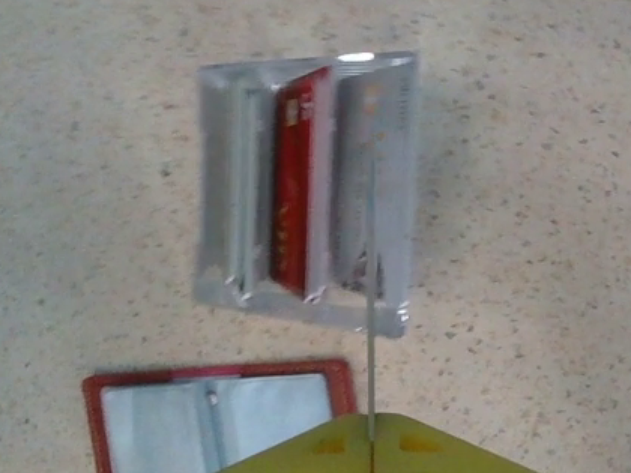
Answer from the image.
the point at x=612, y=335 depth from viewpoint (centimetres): 24.2
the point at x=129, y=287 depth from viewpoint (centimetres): 33.3
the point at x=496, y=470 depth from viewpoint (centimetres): 7.0
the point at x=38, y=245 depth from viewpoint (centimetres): 35.5
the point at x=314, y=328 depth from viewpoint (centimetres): 29.4
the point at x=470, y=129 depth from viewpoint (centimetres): 25.8
